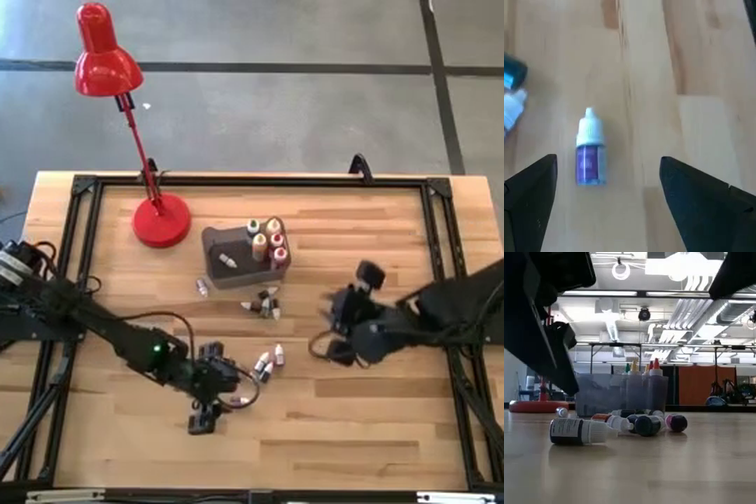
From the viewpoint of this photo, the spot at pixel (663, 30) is 207 mm away.
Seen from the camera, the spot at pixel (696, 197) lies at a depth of 82 mm.
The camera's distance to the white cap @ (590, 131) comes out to 139 mm.
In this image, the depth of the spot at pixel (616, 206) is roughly 150 mm.
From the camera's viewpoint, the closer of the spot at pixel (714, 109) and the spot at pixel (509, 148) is the spot at pixel (509, 148).
